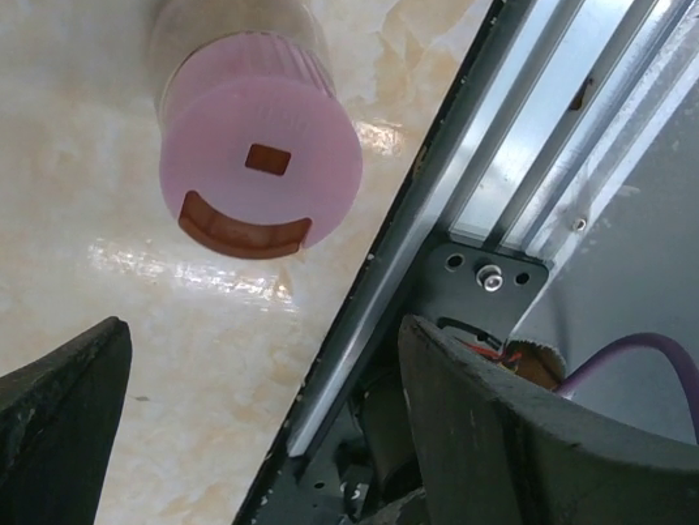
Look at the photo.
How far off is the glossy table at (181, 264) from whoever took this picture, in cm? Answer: 26.2cm.
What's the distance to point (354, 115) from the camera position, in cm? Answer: 23.9cm.
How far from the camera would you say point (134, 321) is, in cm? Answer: 27.5cm.
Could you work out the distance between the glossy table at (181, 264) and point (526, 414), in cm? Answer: 20.5cm.
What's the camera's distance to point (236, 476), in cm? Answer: 36.2cm.
